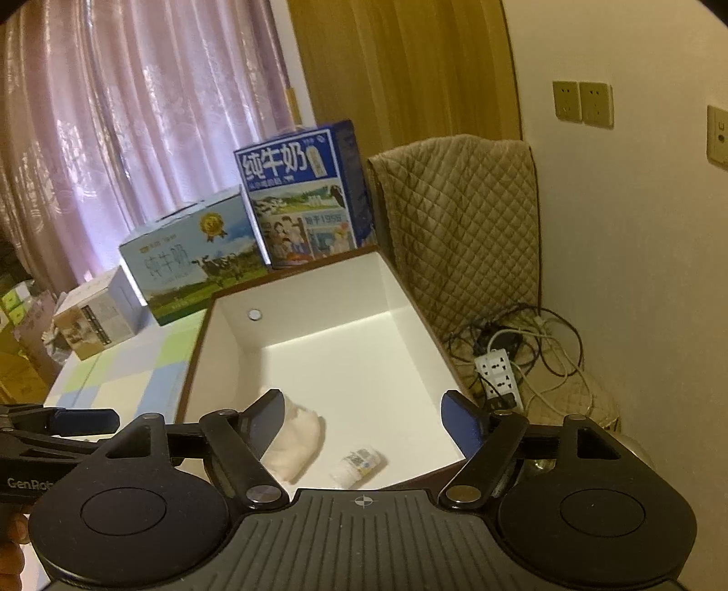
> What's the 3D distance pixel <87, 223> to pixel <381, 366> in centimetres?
~171.7 centimetres
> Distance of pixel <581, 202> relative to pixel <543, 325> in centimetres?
~36.4 centimetres
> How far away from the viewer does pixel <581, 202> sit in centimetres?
~60.9 centimetres
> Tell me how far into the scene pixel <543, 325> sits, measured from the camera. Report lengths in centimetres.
~84.6 centimetres
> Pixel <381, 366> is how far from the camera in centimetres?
~43.7 centimetres
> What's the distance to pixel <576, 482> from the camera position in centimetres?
~5.4 centimetres
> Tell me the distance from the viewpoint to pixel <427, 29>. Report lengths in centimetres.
~54.0 centimetres
